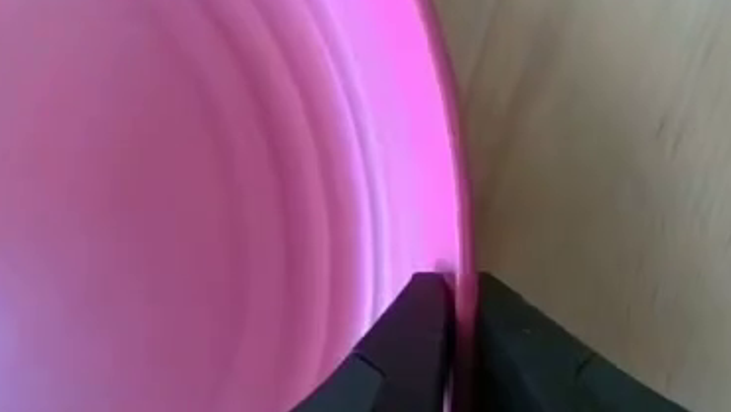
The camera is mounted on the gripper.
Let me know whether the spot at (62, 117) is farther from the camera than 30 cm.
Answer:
nope
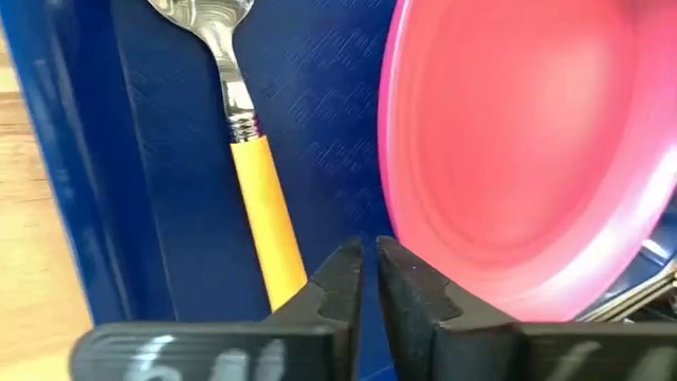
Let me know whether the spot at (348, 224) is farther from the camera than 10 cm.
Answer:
yep
